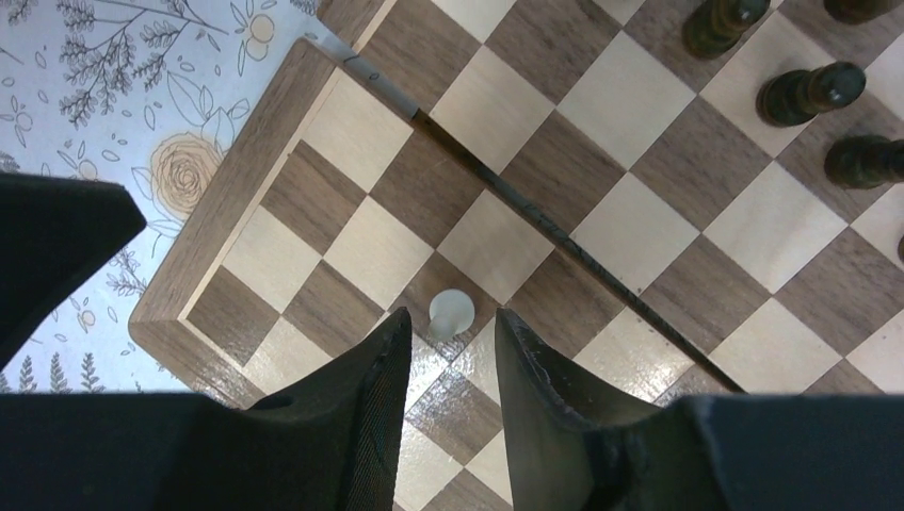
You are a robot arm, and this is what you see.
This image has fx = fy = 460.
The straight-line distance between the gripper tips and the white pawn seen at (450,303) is 1 cm.
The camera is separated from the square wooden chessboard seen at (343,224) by 17 cm.
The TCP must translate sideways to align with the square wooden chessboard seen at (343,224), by 4 cm to the left.
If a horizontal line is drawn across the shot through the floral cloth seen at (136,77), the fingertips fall below it.
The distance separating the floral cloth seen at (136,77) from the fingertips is 17 cm.
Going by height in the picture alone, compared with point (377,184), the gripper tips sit lower.
